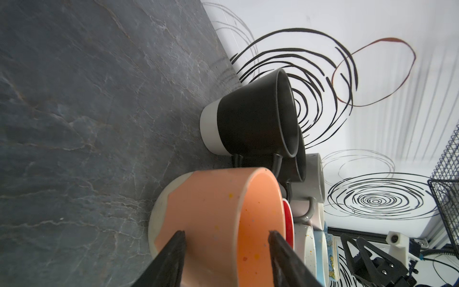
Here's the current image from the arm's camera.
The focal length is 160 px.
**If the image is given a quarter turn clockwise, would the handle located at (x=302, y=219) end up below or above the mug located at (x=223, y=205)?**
below

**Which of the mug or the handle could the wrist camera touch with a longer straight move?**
the handle

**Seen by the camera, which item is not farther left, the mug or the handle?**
the handle

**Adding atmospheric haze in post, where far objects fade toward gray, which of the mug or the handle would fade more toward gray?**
the handle

